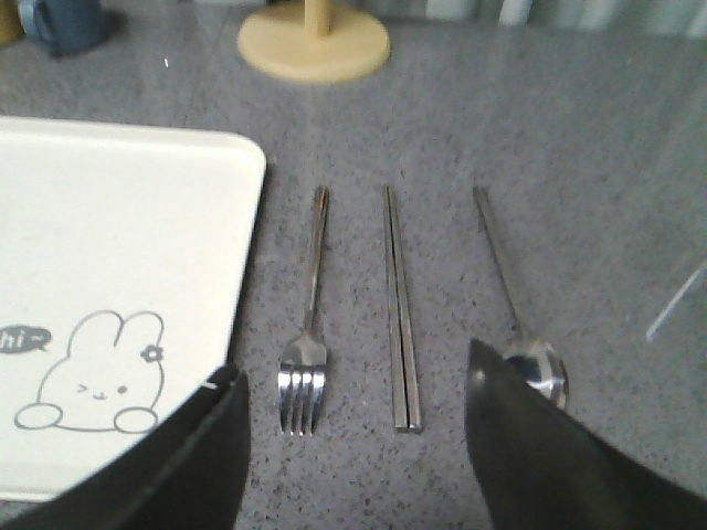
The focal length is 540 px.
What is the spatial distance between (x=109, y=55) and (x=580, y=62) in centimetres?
44.6

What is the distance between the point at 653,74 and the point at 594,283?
30.1 cm

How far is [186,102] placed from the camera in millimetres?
451

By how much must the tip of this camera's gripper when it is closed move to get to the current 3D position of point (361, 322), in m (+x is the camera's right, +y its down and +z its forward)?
(0.004, 0.010, 0.203)

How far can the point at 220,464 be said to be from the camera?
0.090 m

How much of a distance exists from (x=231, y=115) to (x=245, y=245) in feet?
0.513

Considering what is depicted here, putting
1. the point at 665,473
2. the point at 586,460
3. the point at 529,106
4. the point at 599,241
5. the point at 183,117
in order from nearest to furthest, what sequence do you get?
the point at 586,460
the point at 665,473
the point at 599,241
the point at 183,117
the point at 529,106

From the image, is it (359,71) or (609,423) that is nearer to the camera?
(609,423)

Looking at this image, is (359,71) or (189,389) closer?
(189,389)

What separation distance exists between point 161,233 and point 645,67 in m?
0.487

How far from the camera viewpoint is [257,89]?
1.549 ft

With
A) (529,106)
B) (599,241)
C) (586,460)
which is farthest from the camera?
(529,106)

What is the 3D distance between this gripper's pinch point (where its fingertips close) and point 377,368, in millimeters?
188

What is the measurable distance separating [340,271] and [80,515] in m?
0.281

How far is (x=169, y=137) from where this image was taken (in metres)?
0.405

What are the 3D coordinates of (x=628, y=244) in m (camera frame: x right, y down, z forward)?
(0.191, -0.005, 0.377)

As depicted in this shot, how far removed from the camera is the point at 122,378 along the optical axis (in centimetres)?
28.4

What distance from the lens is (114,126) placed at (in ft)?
1.320

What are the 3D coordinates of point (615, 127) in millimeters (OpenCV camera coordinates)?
(228, -107, 470)

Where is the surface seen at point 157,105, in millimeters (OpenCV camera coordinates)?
(-157, -119, 445)

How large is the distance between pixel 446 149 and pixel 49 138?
0.300m

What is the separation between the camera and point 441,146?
0.436m

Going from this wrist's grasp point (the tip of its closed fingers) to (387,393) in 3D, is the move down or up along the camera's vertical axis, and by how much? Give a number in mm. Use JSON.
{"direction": "down", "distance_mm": 44}

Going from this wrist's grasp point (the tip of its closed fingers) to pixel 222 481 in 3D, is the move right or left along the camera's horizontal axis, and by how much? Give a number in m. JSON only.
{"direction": "left", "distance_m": 0.024}

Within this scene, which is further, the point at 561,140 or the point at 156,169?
the point at 561,140

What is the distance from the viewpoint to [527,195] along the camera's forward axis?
403 millimetres

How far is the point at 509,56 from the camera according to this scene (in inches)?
21.26
